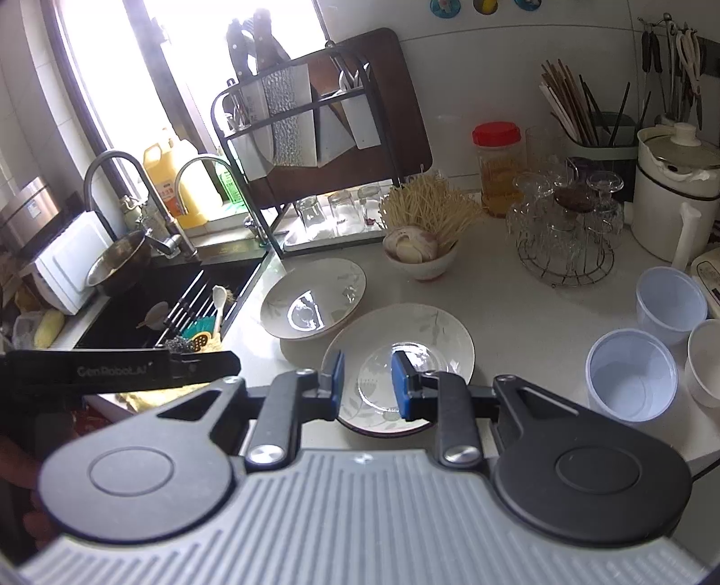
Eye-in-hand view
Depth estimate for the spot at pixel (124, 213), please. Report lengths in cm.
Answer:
104.2 cm
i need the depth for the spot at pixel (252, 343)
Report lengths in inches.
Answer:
21.3 in
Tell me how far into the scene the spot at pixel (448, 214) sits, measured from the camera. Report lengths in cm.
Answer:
48.8 cm
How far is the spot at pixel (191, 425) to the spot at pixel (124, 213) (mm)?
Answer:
1364 mm
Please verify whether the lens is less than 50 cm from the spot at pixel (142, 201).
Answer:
Nope
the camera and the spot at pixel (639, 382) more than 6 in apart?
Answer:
Yep
